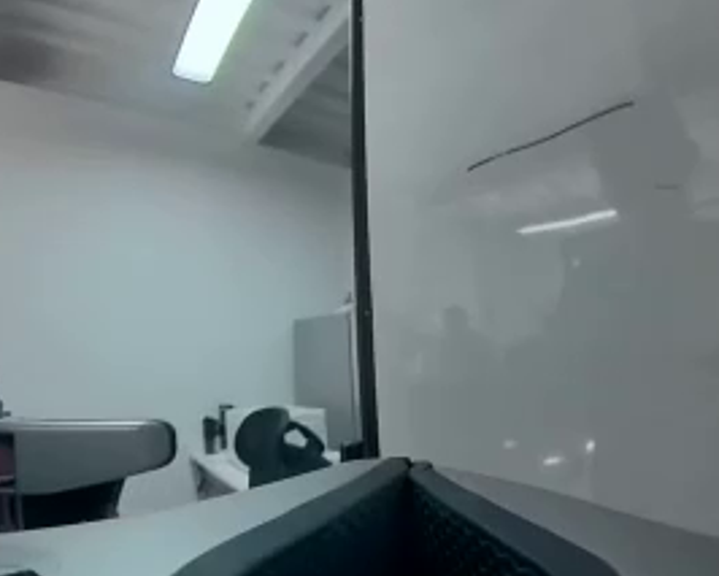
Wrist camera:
Tell me how far into the scene the spot at pixel (690, 525) sits, measured from the camera. [feet] Roughly 0.5 ft.
Let me know whether the spot at pixel (214, 182) is farther from the camera than 10 ft. Reply YES or NO. NO
How much farther than the spot at pixel (690, 187) is the spot at pixel (44, 361) from the camera in feet? About 5.9 ft further away.
At what distance from the camera does the spot at pixel (709, 480) appear in feet? 0.5 ft from the camera.
Please give distance of the spot at pixel (68, 125) from the spot at pixel (44, 104). [feet] It's about 0.7 ft.
Tell me the distance from the camera to the spot at pixel (44, 104). [feet] Around 6.8 ft.
Report the depth value at the spot at pixel (68, 125). [feet] Close to 7.0 ft.
